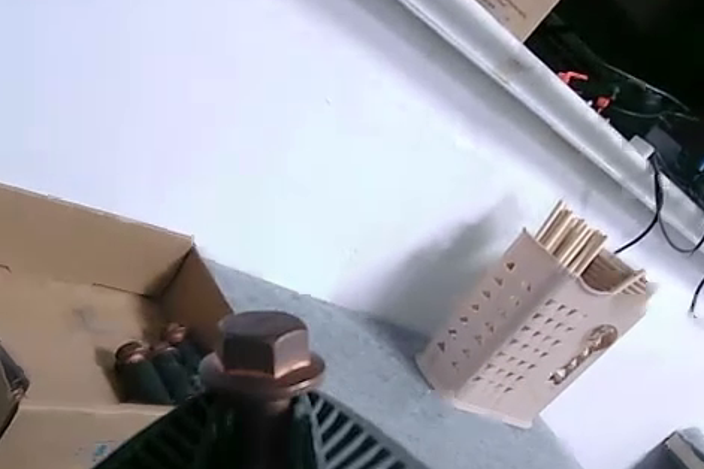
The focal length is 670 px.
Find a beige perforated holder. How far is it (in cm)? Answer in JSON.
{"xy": [517, 339], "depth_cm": 58.8}
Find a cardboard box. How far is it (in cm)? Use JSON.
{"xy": [50, 278], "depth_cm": 39.5}
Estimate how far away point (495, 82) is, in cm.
54.9
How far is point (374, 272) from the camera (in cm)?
64.1
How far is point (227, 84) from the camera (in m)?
0.47
